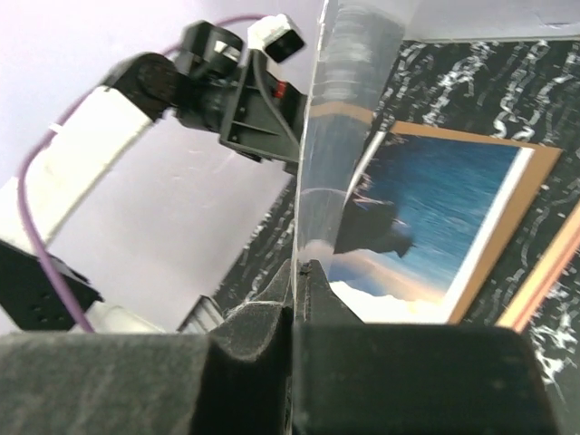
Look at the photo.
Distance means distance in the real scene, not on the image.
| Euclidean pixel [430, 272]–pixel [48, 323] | 46.1 centimeters |
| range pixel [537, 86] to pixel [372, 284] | 40.0 centimeters |
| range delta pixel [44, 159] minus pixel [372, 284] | -20.7 centimeters |
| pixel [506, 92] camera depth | 61.2 centimeters |
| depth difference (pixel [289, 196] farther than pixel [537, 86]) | 28.3 centimeters |
